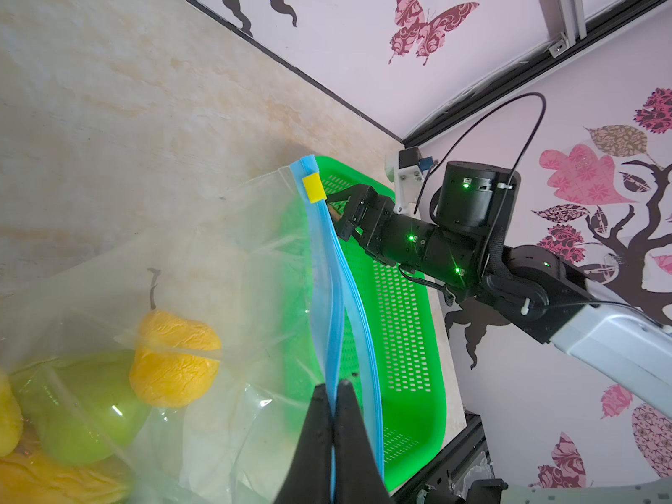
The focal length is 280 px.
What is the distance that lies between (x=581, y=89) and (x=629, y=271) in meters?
0.372

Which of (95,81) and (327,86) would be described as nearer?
(95,81)

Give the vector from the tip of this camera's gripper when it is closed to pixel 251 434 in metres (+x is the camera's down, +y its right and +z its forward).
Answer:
(0.142, -0.091, 0.222)

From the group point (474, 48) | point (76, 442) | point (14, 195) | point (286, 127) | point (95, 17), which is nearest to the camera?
point (76, 442)

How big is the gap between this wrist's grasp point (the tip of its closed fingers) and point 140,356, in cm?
18.8

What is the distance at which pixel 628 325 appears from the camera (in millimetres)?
237

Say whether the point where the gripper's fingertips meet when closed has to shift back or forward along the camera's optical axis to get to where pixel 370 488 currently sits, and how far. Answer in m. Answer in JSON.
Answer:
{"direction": "back", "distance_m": 0.037}

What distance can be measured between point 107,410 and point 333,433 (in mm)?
209

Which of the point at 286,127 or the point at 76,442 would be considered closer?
the point at 76,442

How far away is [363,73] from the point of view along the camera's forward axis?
635 mm

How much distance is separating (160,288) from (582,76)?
0.884m

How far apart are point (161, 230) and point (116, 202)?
0.156 feet

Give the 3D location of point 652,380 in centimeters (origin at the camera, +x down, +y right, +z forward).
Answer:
(9.8, 25.8, 24.0)

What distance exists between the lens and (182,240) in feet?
1.027

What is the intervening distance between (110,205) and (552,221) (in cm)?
79.6

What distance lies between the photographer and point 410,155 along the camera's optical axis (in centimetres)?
36.5

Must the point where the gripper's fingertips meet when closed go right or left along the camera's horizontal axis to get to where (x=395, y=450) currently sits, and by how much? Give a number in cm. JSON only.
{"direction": "right", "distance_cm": 8.1}

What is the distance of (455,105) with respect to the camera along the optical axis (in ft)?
2.561

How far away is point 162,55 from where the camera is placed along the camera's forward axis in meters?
0.348

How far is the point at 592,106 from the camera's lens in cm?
59.8

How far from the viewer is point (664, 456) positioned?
51.6cm

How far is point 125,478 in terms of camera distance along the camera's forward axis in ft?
0.708

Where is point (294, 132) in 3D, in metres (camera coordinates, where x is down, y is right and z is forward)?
(-0.203, -0.076, 0.497)

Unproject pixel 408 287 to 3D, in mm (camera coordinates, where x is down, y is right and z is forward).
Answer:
(58, 129, 508)

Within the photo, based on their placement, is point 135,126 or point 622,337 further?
point 135,126

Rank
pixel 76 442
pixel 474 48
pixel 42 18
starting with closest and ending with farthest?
pixel 76 442 → pixel 42 18 → pixel 474 48

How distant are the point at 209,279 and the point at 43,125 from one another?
200 mm
